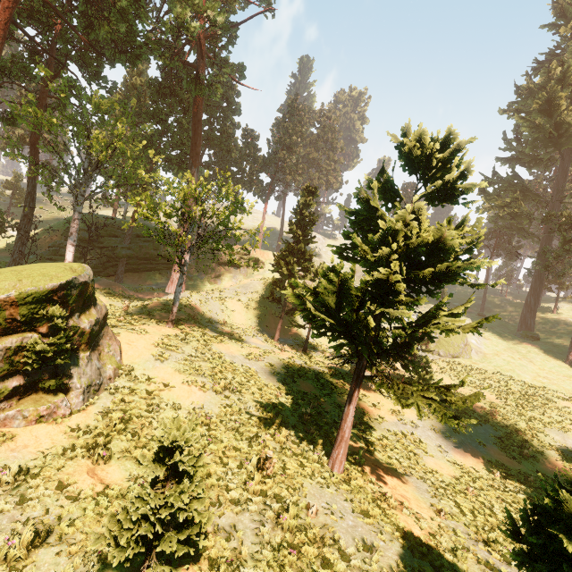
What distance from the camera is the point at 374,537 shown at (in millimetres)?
8156

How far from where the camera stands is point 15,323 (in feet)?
29.0

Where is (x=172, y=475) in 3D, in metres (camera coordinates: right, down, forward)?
(-2.10, 3.51, 5.32)

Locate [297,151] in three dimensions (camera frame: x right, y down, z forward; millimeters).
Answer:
(2106, -25353, 53906)

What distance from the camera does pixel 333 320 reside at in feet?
32.2

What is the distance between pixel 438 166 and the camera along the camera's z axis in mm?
10727

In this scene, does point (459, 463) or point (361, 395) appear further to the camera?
point (361, 395)

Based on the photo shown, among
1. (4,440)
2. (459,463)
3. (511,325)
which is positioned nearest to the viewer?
(4,440)

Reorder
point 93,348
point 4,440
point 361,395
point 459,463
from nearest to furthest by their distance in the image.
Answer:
point 4,440
point 93,348
point 459,463
point 361,395

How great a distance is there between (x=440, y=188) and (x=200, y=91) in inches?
969

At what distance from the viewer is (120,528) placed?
191 inches

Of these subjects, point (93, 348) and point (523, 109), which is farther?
point (523, 109)

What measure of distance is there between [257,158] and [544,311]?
6146 cm

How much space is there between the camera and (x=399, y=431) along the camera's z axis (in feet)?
55.6

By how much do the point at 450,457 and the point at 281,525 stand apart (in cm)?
1302

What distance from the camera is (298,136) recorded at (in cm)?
5441

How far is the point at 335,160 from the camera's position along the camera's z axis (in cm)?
6469

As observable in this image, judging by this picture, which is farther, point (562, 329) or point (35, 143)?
point (562, 329)

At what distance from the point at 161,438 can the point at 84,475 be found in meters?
5.17

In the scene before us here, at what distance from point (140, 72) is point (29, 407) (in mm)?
61692

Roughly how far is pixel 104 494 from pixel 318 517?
5866 mm

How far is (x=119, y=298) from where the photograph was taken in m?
25.4

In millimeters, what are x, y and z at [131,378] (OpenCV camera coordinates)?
(-6776, 4066, 12570)
